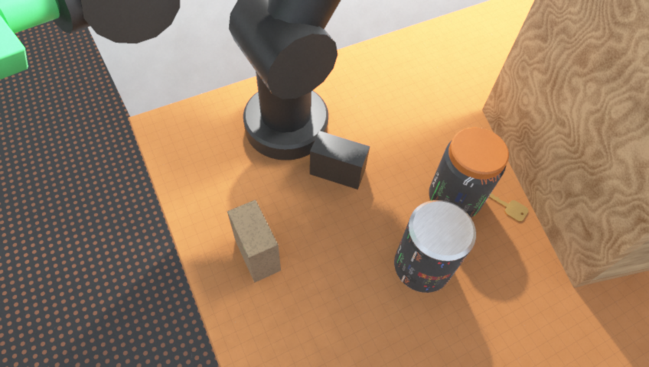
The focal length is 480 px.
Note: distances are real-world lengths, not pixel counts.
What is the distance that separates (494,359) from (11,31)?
0.59m

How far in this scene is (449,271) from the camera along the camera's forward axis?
21.41 inches

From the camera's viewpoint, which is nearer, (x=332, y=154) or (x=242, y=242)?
(x=242, y=242)

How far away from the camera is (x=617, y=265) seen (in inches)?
24.18

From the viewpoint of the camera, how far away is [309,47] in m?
0.54

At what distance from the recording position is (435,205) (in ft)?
1.78

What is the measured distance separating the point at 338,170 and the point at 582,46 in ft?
1.05

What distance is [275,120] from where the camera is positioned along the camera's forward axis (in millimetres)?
663

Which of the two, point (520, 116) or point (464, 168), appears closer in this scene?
point (464, 168)

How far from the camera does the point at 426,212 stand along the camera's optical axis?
536mm

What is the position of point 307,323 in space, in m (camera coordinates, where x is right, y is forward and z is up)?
(-0.021, 0.576, -0.168)

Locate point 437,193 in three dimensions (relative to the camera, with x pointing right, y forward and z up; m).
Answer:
(0.149, 0.638, -0.014)

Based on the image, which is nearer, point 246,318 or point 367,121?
point 246,318

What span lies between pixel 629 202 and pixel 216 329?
0.47 metres

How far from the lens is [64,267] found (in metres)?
1.47

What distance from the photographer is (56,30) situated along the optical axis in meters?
2.01

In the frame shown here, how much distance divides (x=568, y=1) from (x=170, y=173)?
54.2 cm
